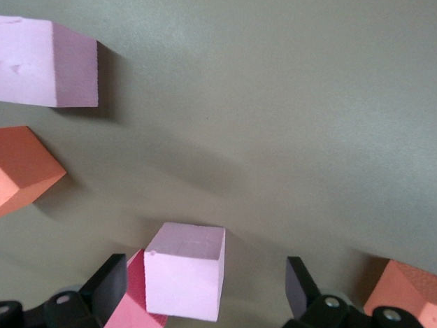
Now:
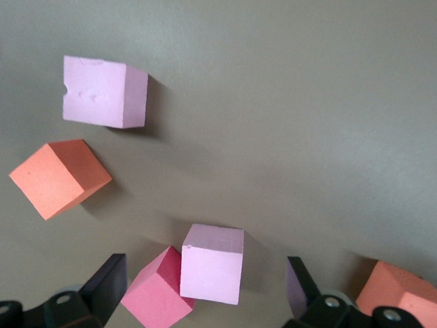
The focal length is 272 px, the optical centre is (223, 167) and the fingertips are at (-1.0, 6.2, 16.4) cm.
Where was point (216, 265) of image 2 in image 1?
[188, 274]
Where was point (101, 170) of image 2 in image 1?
[50, 162]
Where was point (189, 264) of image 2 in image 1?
[155, 273]
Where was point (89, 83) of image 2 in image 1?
[9, 49]
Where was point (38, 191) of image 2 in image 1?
out of view
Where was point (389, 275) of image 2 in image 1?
[403, 277]
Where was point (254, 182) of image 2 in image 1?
[235, 169]
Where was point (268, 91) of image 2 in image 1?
[247, 54]
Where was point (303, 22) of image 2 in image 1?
out of view
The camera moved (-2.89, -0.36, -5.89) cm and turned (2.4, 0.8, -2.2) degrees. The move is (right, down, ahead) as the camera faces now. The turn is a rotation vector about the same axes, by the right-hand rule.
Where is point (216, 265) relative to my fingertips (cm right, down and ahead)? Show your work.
Match in image 1: (188, 274)
Lens distortion: small
Corrected for the turn = (188, 274) rotated by (-2.4, -0.8, 2.2) degrees = (179, 286)
Parallax in x = 179 - 216 = -37 px
Pixels from centre = 179 - 223 = -44 px
Depth = (focal length * move right - pixels from centre * move ahead) / parallax = (272 * (-2.89) - (-44) * (-5.89)) / (-37) = (-786.08 - 259.16) / (-37) = -1045.24 / (-37) = 28.2 cm
Right of the camera = (x - centre x) * depth / focal length = (216 - 223) * 28.2 / 272 = -0.7 cm
Down from the camera = (y - centre y) * depth / focal length = (265 - 167) * 28.2 / 272 = 10.2 cm
From the fingertips = (right, down, depth) - fingertips = (-0.7, 10.2, 28.2) - (-1.0, 6.2, 16.4) = (0.3, 4.0, 11.8) cm
Between the fingers? no
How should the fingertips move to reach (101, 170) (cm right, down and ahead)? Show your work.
Match in image 1: (50, 162)
Lens distortion: small
Corrected for the turn = (50, 162) rotated by (-2.4, -0.8, 2.2) degrees = (45, 167)
Parallax in x = 45 - 101 = -56 px
Pixels from centre = 45 - 223 = -178 px
Depth = (focal length * move right - pixels from centre * move ahead) / parallax = (272 * (-2.89) - (-178) * (-5.89)) / (-56) = (-786.08 - 1048.42) / (-56) = -1834.5 / (-56) = 32.8 cm
Right of the camera ≈ -15.0 cm
Down from the camera ≈ 0.3 cm
From the fingertips = (right, down, depth) - fingertips = (-15.0, 0.3, 32.8) - (-1.0, 6.2, 16.4) = (-14.0, -5.9, 16.4) cm
Between the fingers? no
